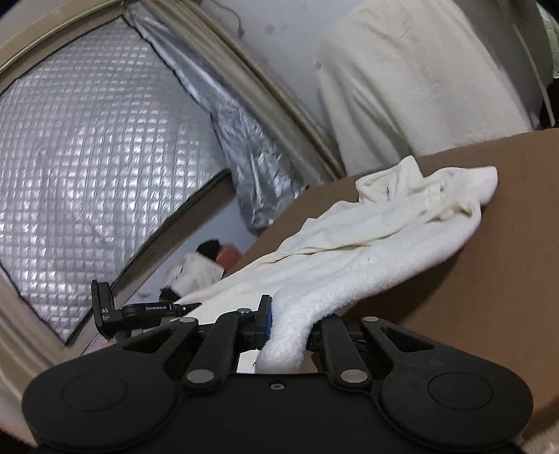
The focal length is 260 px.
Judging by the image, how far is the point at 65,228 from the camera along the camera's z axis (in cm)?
96.0

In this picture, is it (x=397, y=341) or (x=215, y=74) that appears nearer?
(x=397, y=341)

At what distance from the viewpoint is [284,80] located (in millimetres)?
1307

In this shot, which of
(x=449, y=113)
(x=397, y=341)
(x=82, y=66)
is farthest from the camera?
(x=82, y=66)

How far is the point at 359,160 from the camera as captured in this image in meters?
1.070

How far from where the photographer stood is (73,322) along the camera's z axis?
39.03 inches

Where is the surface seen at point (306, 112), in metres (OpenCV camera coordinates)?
(0.184, -0.755, 1.359)

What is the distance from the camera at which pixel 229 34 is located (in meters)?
1.181

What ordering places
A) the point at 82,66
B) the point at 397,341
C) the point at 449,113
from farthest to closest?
the point at 82,66
the point at 449,113
the point at 397,341

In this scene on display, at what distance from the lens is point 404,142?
2.657ft

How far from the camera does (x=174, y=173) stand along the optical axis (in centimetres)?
114.2

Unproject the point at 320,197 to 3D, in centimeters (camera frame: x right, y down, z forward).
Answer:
(17.5, -18.2, 97.5)

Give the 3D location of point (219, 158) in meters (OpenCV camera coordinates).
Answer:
(-0.270, -0.437, 1.257)

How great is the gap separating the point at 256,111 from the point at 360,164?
24.66 inches

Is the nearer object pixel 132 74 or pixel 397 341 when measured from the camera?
pixel 397 341

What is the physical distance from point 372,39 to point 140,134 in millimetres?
1090

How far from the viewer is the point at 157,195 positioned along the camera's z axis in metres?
1.116

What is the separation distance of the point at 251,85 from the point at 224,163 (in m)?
0.466

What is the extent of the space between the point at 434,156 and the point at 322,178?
0.846 meters

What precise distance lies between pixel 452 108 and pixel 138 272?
4.928 ft

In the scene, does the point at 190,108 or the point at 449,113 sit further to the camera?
the point at 190,108

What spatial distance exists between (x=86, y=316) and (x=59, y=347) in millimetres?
282

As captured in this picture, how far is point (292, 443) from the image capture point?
39mm
